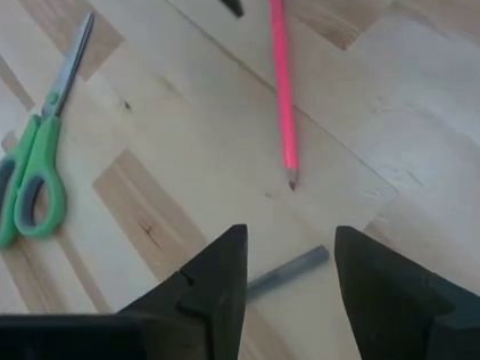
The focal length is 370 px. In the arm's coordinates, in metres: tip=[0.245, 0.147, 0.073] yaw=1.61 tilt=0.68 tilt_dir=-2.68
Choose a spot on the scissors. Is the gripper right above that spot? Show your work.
Scissors: at (27, 163)
Where the gripper would land: (334, 254)
Error right in the picture ~ -0.221 m
Error up in the picture ~ 0.069 m
Picture right, in the arm's axes = (cos(yaw), sin(yaw)) = (cos(1.61), sin(1.61)) = (-0.039, 0.999)
Picture up, in the arm's axes = (-sin(yaw), cos(yaw)) = (-0.999, -0.039)
Move = error right * picture right + error up * picture up = -0.221 * (-0.039, 0.999) + 0.069 * (-0.999, -0.039) = (-0.060, -0.223) m
Target = tip + move = (0.245, 0.147) + (-0.060, -0.223) = (0.185, -0.076) m
Length of the move = sqrt((-0.060)**2 + (-0.223)**2) = 0.231 m
Lined up (within 0.02 m)? 0.231 >= 0.02, so no
